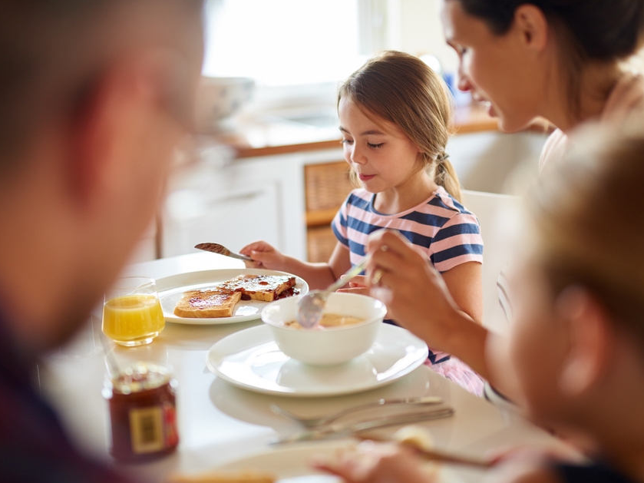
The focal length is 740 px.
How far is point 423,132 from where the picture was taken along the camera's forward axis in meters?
1.85

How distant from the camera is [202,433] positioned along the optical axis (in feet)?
3.17

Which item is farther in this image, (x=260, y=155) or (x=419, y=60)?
(x=260, y=155)

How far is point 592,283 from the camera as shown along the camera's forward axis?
63 cm

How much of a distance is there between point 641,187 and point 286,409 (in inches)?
23.2

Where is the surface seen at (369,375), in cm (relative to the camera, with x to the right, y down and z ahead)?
(7, 20, 112)

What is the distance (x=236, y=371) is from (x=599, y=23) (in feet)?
2.77

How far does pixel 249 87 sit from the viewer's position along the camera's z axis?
3046 mm

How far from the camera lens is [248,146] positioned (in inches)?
23.3

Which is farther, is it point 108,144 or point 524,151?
point 524,151

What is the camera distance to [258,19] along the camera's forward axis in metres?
3.73

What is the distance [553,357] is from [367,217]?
1281mm

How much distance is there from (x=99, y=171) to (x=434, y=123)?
151 centimetres

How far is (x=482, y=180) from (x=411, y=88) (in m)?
1.88

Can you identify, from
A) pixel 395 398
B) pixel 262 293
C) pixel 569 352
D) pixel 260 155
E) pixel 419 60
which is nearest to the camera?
pixel 569 352

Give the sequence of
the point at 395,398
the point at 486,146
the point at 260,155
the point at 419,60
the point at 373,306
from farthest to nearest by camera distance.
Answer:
the point at 486,146
the point at 260,155
the point at 419,60
the point at 373,306
the point at 395,398

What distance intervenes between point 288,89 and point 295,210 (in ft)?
3.36

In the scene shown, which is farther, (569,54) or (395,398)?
(569,54)

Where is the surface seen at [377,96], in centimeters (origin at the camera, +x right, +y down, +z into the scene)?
(14, -36, 181)

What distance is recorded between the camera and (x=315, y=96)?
392 centimetres

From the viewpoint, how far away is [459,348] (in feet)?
3.77

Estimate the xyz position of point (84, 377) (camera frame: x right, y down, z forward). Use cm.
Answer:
(-37, 21, 115)

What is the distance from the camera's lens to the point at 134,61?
0.43 m
